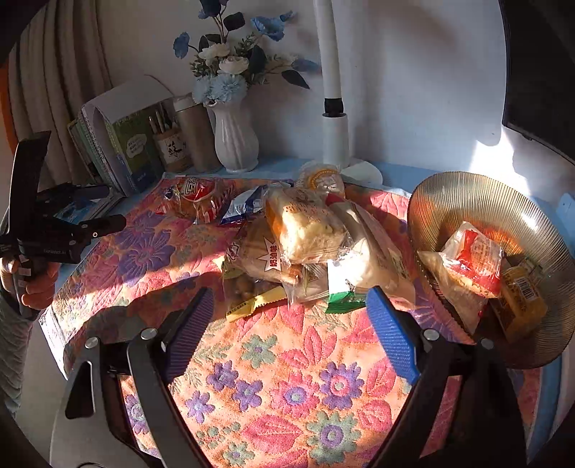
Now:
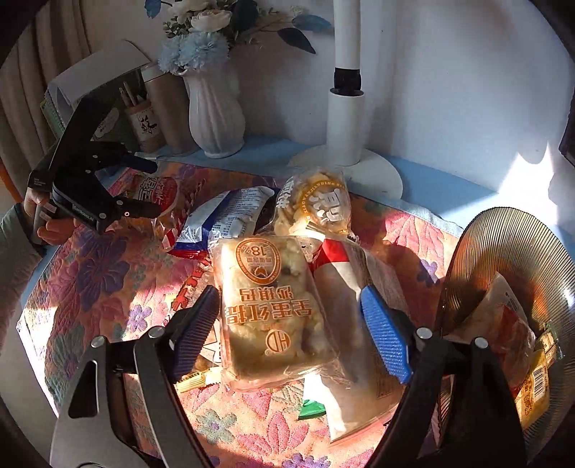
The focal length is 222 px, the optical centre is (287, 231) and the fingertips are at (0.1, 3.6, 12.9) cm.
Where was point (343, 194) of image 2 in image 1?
[337, 177]
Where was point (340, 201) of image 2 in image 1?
[336, 181]
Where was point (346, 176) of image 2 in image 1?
[339, 170]
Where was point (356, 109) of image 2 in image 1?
[342, 126]
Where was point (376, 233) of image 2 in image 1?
[365, 205]
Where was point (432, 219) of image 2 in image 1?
[405, 194]
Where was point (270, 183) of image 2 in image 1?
[286, 181]
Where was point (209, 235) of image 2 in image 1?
[250, 209]
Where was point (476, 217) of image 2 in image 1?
[428, 177]
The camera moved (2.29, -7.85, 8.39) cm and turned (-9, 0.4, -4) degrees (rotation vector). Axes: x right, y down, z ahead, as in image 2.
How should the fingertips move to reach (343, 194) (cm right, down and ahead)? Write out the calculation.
Same point in image 1: (337, 177)
Lens distortion: small
With the camera's turn undone = (337, 177) rotated by (9, -0.4, 4) degrees = (343, 142)
Parallax in y = 142 - 194 = -52 px
Pixels from centre = 142 - 231 = -89 px
Depth = (focal length · move down - pixels from centre · move ahead) / parallax = (222 · (-7.85) - (-89) · 8.39) / (-52) = (-1742.7 - (-746.71)) / (-52) = -995.99 / (-52) = 19.2 cm
Right of the camera = (x - centre x) · depth / focal length = (343 - 287) · 19.2 / 222 = 4.8 cm
Down from the camera = (y - centre y) · depth / focal length = (194 - 231) · 19.2 / 222 = -3.2 cm
From the fingertips = (right, down, depth) - fingertips = (4.8, -3.2, 19.2) - (0.1, 3.6, 12.9) = (4.7, -6.8, 6.3) cm
Between the fingers? no
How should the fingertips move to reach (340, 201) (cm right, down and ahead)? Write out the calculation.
Same point in image 1: (336, 181)
Lens distortion: small
With the camera's turn undone = (336, 181) rotated by (9, -0.4, 4) degrees = (341, 147)
Parallax in y = 147 - 201 = -54 px
Pixels from centre = 147 - 231 = -84 px
Depth = (focal length · move down - pixels from centre · move ahead) / parallax = (222 · (-7.85) - (-84) · 8.39) / (-54) = (-1742.7 - (-704.76)) / (-54) = -1037.94 / (-54) = 19.2 cm
Right of the camera = (x - centre x) · depth / focal length = (340 - 287) · 19.2 / 222 = 4.6 cm
Down from the camera = (y - centre y) · depth / focal length = (201 - 231) · 19.2 / 222 = -2.6 cm
From the fingertips = (right, down, depth) - fingertips = (4.6, -2.6, 19.2) - (0.1, 3.6, 12.9) = (4.5, -6.2, 6.3) cm
Between the fingers? no
